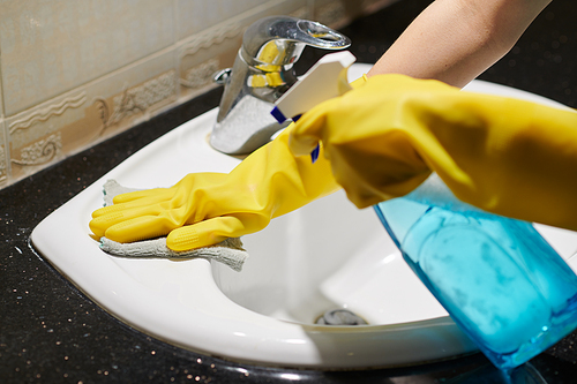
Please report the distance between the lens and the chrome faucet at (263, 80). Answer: ~951 millimeters
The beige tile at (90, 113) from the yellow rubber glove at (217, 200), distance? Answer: ~247 millimeters
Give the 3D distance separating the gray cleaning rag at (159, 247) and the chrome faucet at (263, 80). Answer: ~234 millimeters
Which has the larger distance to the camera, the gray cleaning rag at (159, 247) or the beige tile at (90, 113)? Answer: the beige tile
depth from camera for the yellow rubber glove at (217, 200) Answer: ~828 millimeters
